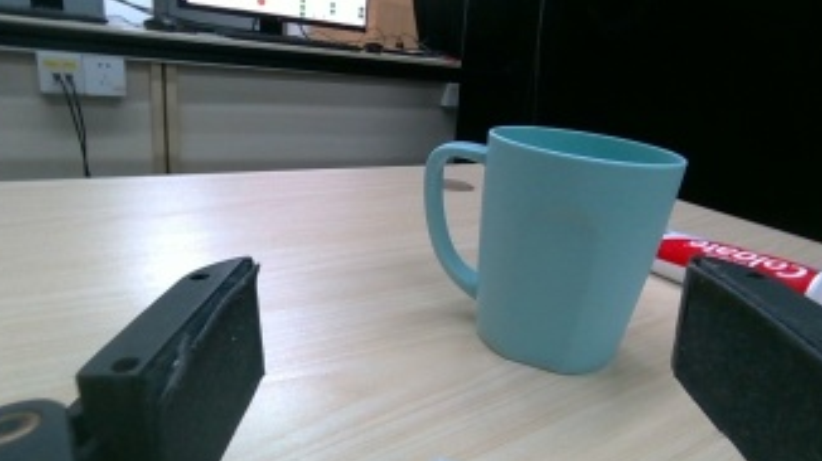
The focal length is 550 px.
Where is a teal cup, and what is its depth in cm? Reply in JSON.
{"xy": [581, 187], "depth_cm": 21.4}
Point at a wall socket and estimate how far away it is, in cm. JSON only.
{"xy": [94, 71], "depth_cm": 123.9}
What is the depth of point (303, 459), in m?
0.185
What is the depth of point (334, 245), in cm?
37.1
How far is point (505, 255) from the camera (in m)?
0.243
